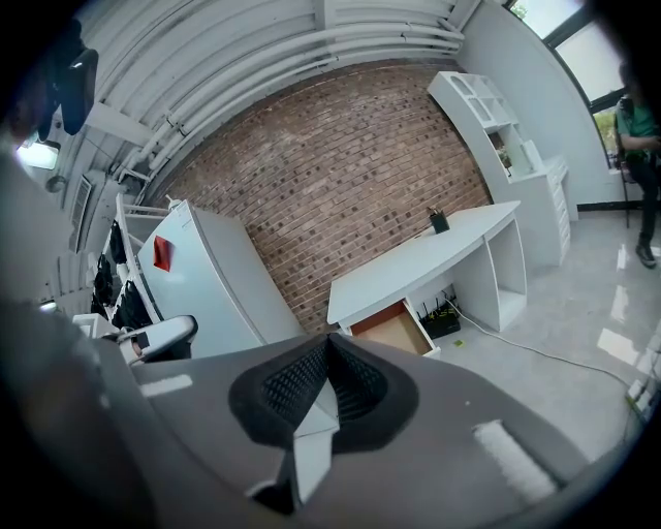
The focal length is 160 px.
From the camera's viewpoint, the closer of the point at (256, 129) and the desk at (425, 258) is the desk at (425, 258).
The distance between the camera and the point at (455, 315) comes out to 103.7 cm.
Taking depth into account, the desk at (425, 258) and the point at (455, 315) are 81.1 cm apart.
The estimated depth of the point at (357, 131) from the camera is 106.4 cm.
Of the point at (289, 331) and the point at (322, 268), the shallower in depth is the point at (289, 331).
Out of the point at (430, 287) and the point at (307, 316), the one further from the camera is the point at (307, 316).
